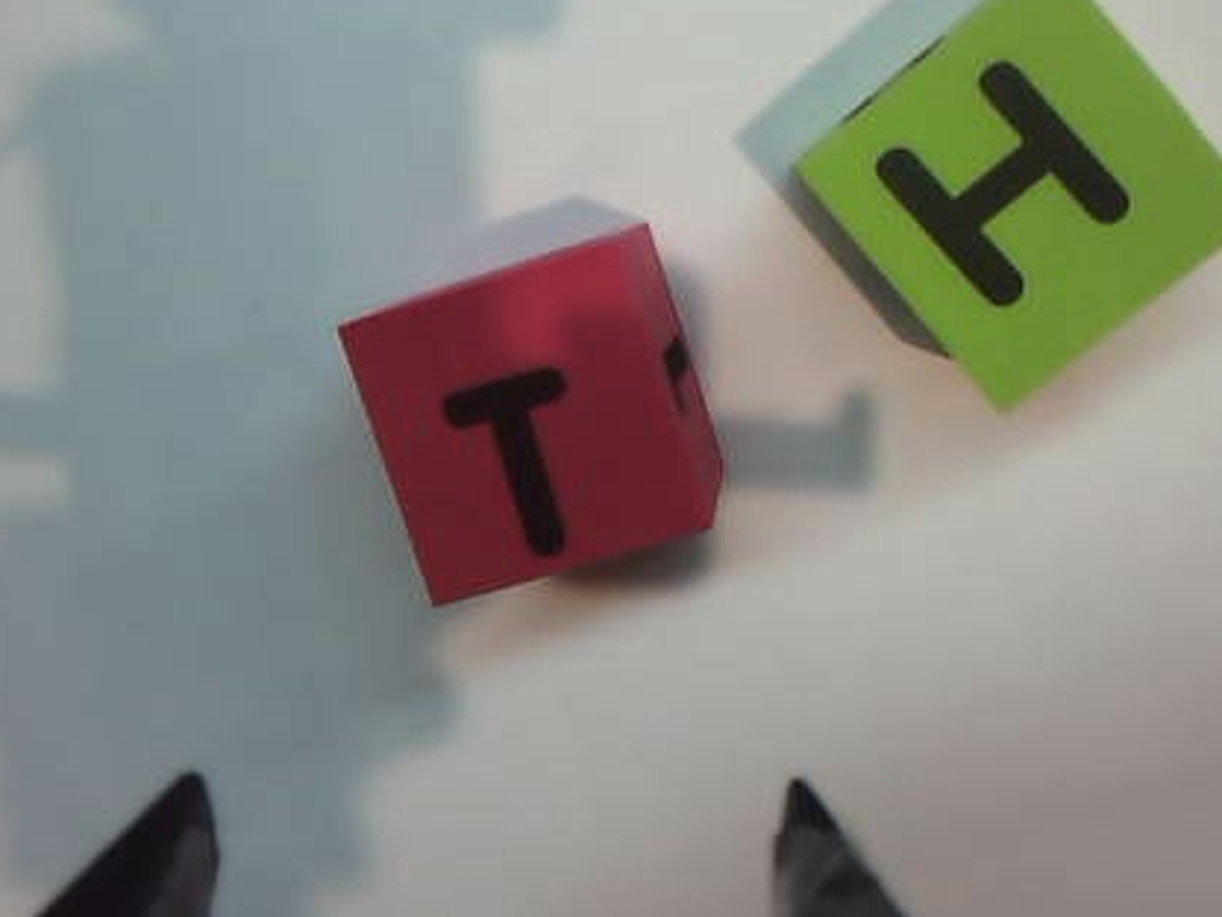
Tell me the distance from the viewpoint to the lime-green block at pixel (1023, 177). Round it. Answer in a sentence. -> Seen from the camera, the lime-green block at pixel (1023, 177) lies at a depth of 8 inches.
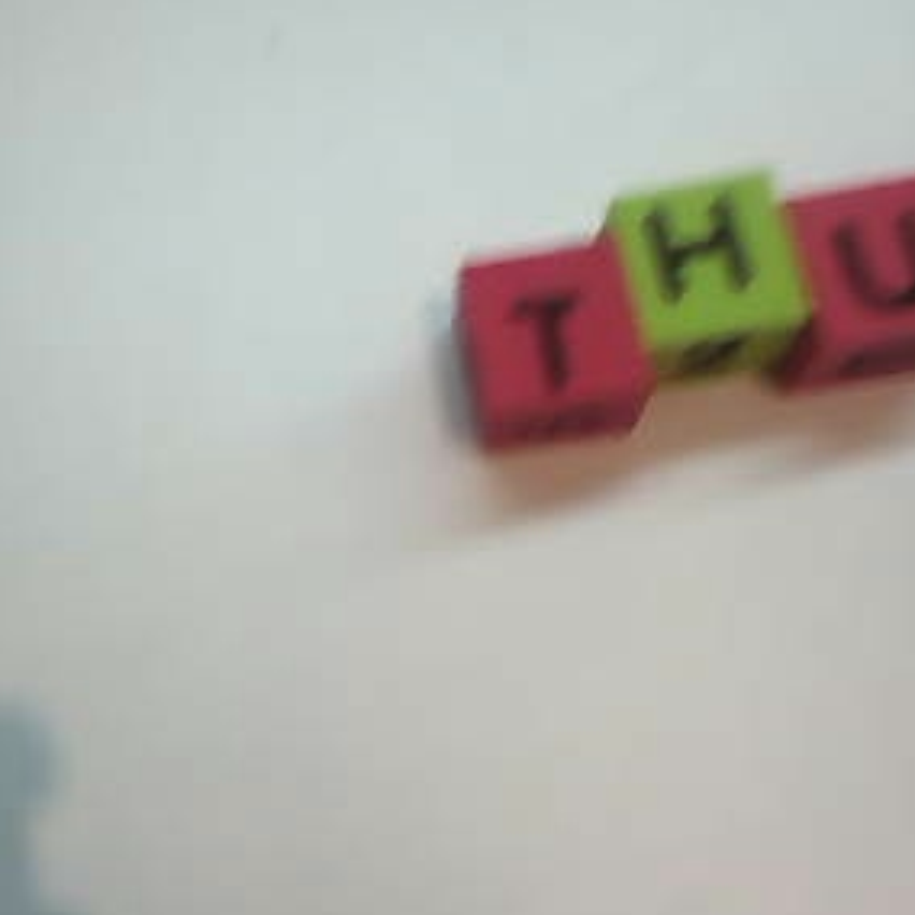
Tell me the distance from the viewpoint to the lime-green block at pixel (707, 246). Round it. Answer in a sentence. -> Seen from the camera, the lime-green block at pixel (707, 246) lies at a depth of 17 inches.
